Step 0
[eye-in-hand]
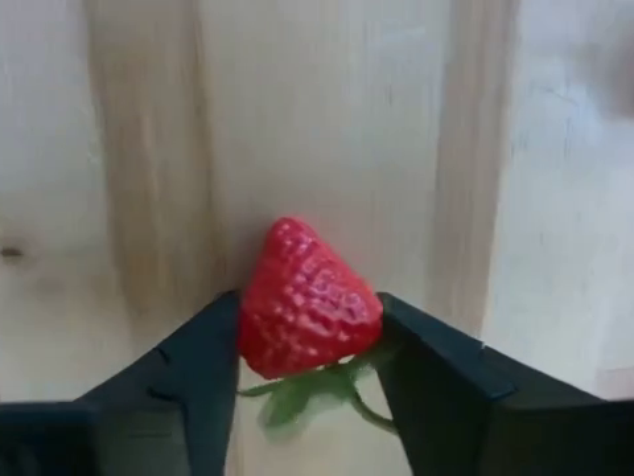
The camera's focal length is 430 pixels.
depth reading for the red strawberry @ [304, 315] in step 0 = 8.6 cm.
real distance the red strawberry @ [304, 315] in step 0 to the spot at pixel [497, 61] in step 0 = 7.6 cm.
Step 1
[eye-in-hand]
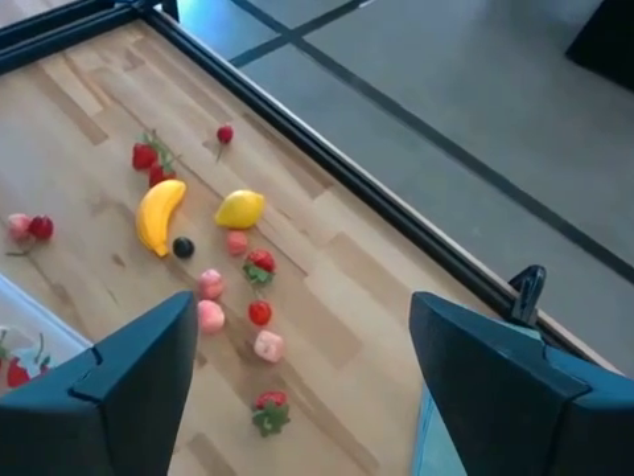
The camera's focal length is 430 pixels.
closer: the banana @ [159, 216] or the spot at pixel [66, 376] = The spot at pixel [66, 376].
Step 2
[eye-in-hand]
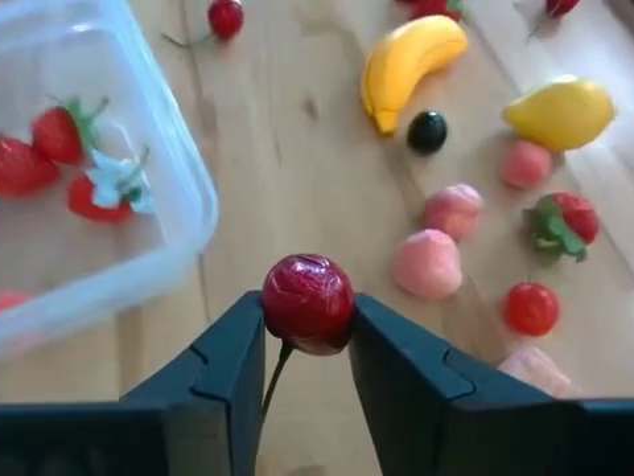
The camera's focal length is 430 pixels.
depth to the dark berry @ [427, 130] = 25.6 cm.
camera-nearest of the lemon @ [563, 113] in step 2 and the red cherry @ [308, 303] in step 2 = The red cherry.
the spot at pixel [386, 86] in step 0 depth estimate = 10.1 cm.
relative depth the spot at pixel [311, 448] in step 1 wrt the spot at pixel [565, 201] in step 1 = -146.4 cm.
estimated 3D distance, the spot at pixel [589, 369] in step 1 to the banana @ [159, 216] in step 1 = 45.4 cm.
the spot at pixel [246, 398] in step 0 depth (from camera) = 11.3 cm.
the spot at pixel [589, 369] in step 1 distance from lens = 7.2 cm.
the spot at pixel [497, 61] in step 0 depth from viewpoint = 10.7 cm.
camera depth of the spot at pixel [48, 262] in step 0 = 9.0 cm.
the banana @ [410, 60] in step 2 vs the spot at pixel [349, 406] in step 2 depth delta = 6.6 cm.
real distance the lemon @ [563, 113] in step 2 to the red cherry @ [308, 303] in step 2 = 23.2 cm.
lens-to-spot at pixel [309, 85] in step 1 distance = 198.9 cm.
